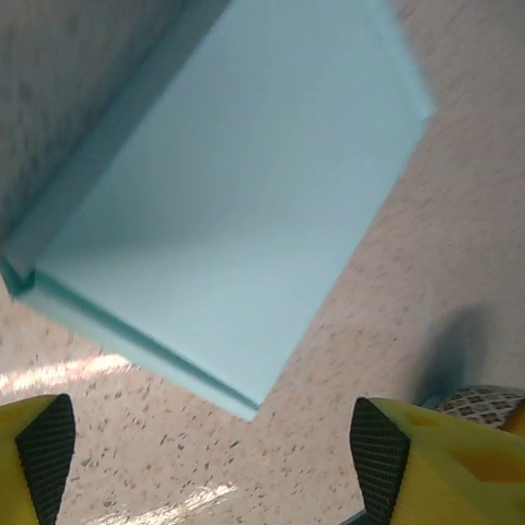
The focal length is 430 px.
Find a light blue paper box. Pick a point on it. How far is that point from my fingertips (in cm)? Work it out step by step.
Where the fingertips would meet: pixel (212, 418), depth ≈ 9.3 cm
Light blue paper box: pixel (190, 240), depth ≈ 12.9 cm
Forward = object depth - fingertip depth = 12.9 - 9.3 = 3.6 cm
Right of the fingertips ≈ -0.6 cm
Down from the fingertips ≈ -4.1 cm
Straight-line distance = √(forward² + right² + down²) = √(3.6² + (-0.6)² + (-4.1)²) = 5.5 cm
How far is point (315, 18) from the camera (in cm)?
13.7
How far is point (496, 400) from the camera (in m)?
0.276
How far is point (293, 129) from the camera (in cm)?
14.1
